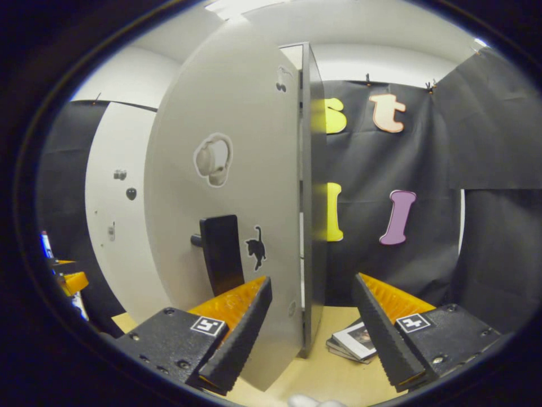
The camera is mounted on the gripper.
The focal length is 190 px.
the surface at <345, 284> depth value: 30.2 in
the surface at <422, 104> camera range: 22.4 in
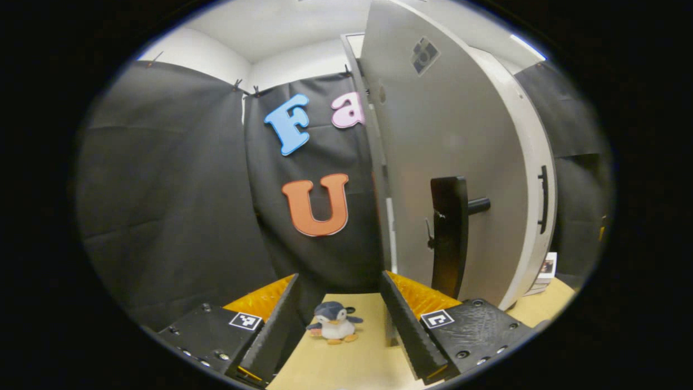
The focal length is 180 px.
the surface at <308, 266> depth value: 34.9 in
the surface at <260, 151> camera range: 33.6 in
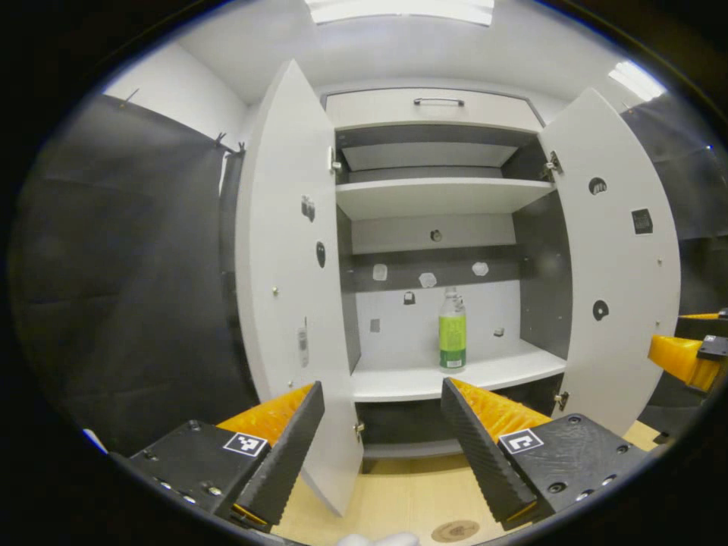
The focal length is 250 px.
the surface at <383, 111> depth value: 15.8 in
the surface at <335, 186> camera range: 17.2 in
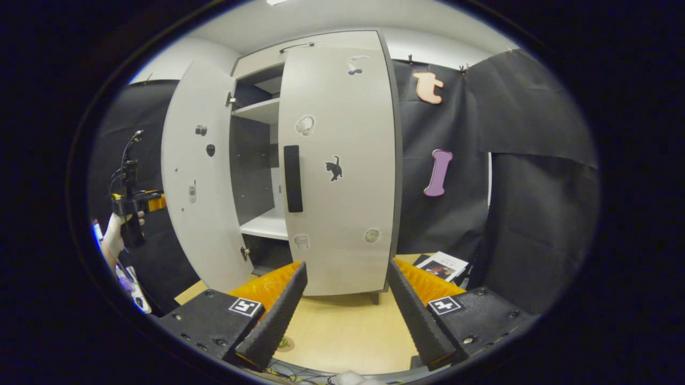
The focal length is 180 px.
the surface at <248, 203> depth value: 22.0 in
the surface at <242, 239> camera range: 20.0 in
